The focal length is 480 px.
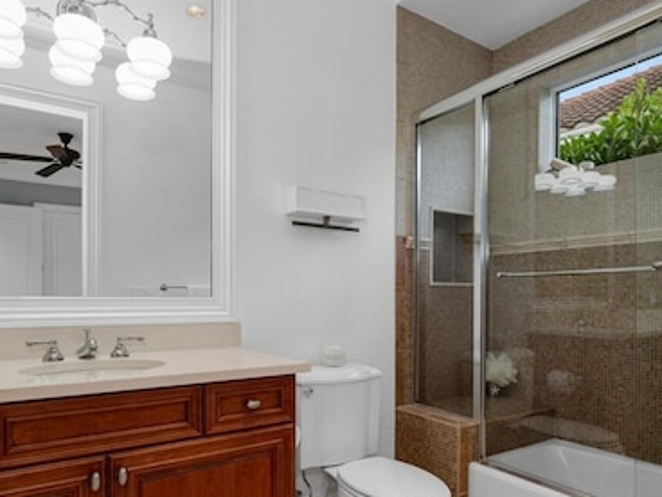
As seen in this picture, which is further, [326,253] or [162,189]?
[326,253]

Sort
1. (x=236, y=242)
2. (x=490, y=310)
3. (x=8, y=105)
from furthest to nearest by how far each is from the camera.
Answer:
(x=490, y=310)
(x=236, y=242)
(x=8, y=105)

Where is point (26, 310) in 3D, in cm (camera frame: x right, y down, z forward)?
(-102, 21, 155)

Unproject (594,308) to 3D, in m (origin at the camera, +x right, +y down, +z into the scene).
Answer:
(1.23, 0.30, 2.29)

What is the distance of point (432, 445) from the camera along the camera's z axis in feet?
7.33

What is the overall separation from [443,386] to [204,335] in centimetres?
132

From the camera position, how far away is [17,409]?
1030mm

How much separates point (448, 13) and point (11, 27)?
2.14 meters

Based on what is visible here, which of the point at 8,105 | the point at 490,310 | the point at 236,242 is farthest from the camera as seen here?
the point at 490,310

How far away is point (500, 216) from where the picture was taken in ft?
7.90

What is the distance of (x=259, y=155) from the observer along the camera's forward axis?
2115mm

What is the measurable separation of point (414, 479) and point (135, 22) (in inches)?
78.9

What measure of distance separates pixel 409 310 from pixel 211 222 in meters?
1.18

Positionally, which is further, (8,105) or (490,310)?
(490,310)

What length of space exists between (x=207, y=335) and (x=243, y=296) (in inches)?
9.4

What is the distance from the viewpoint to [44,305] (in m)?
1.58

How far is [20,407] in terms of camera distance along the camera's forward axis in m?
1.03

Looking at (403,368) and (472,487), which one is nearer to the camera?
(472,487)

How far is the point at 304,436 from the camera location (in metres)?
1.83

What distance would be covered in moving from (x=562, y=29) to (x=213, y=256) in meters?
2.30

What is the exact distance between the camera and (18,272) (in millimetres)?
1559

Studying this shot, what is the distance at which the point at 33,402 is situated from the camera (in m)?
1.05

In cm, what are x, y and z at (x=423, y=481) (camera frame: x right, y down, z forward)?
(34, 86, 170)
